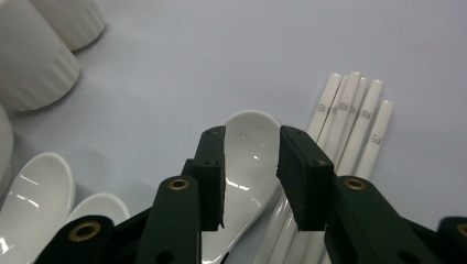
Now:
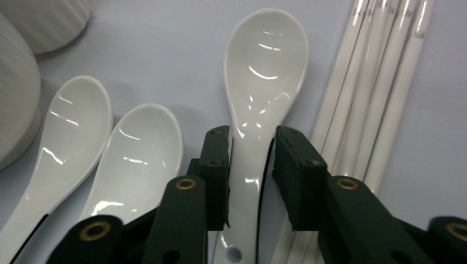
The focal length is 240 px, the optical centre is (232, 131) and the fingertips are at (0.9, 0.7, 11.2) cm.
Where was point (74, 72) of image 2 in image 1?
[53, 133]
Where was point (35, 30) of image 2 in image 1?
[20, 93]
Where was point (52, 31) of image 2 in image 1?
[36, 93]
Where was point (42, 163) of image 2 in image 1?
out of view
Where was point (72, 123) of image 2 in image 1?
[32, 204]
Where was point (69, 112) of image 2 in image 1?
[30, 192]
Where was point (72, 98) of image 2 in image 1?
[35, 177]
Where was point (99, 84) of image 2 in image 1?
[65, 162]
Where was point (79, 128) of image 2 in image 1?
[39, 209]
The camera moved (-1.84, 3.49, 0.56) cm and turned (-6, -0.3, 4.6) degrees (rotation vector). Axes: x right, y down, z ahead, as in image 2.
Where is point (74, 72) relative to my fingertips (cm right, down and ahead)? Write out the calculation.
Same point in image 1: (53, 133)
Lens distortion: small
With the camera's turn undone = (53, 133) rotated by (6, 0.3, -4.6) degrees = (54, 122)
Parallax in y = 122 - 72 = 50 px
Pixels from centre = 122 - 131 = -9 px
Depth = (focal length × move down - pixels from centre × move ahead) / parallax = (240 × 3.49 - (-9) × 0.56) / 50 = (837.6 - (-5.04)) / 50 = 842.64 / 50 = 16.9 cm
Right of the camera ≈ -11.3 cm
Down from the camera ≈ -4.3 cm
From the fingertips = (right, down, depth) - fingertips = (-11.3, -4.3, 16.9) - (0.9, 0.7, 11.2) = (-12.2, -5.0, 5.7) cm
Between the fingers? no
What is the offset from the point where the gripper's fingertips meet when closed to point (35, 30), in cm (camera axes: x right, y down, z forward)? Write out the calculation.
Same point in image 1: (20, 93)
Lens distortion: small
With the camera's turn undone = (20, 93) rotated by (6, 0.3, -4.6) degrees = (15, 84)
Parallax in y = 84 - 30 = 54 px
Pixels from centre = 84 - 131 = -47 px
Depth = (focal length × move down - pixels from centre × move ahead) / parallax = (240 × 3.49 - (-47) × 0.56) / 54 = (837.6 - (-26.32)) / 54 = 863.92 / 54 = 16.0 cm
Right of the camera ≈ -13.2 cm
Down from the camera ≈ -6.9 cm
From the fingertips = (right, down, depth) - fingertips = (-13.2, -6.9, 16.0) - (0.9, 0.7, 11.2) = (-14.1, -7.6, 4.8) cm
Between the fingers? no
